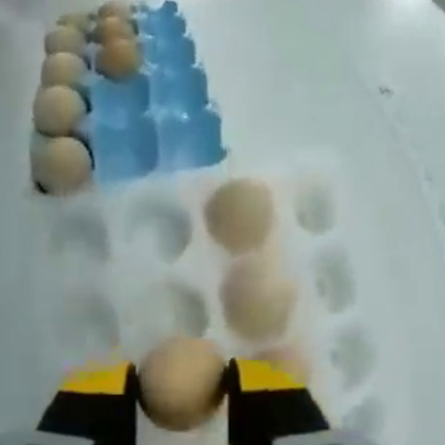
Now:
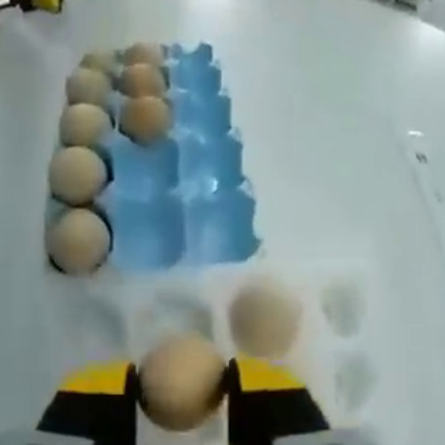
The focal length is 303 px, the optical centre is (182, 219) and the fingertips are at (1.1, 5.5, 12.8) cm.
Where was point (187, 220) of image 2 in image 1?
[159, 136]
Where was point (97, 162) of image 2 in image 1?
[76, 97]
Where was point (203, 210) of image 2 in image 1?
[174, 128]
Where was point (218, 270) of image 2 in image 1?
[191, 175]
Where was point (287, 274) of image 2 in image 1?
[256, 175]
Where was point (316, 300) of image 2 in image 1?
[286, 200]
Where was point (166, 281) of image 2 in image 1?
[143, 189]
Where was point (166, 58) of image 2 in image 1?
[134, 12]
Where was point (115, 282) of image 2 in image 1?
[97, 195]
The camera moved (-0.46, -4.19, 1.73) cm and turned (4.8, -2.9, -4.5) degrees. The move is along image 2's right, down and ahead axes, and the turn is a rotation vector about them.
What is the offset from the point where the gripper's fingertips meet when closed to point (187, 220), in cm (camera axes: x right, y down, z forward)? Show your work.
Match in image 1: (159, 136)
Lens distortion: small
Corrected for the turn = (159, 136) rotated by (-4.8, 2.9, 4.5) degrees = (180, 162)
Shift in y = 162 - 220 = -58 px
Pixels from centre = 162 - 219 = -57 px
Depth = (focal length · move down - pixels from centre · move ahead) / shift = (303 · (-4.19) - (-57) · 1.73) / (-58) = (-1269.57 - (-98.61)) / (-58) = -1170.96 / (-58) = 20.2 cm
Right of the camera = (x - centre x) · depth / focal length = (187 - 182) · 20.2 / 303 = 0.3 cm
Down from the camera = (y - centre y) · depth / focal length = (220 - 219) · 20.2 / 303 = 0.1 cm
Offset = (right, down, depth) - fingertips = (0.3, 0.1, 20.2) - (1.1, 5.5, 12.8) = (-0.8, -5.4, 7.4) cm
Between the fingers? no
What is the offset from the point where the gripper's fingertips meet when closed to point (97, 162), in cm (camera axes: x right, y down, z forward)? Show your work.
Match in image 1: (76, 97)
Lens distortion: too large to triangulate
Estimated depth ≈ 20.0 cm
Right of the camera ≈ -5.9 cm
Down from the camera ≈ -4.0 cm
Offset = (right, down, depth) - fingertips = (-5.9, -4.0, 20.0) - (1.1, 5.5, 12.8) = (-7.0, -9.5, 7.2) cm
Between the fingers? no
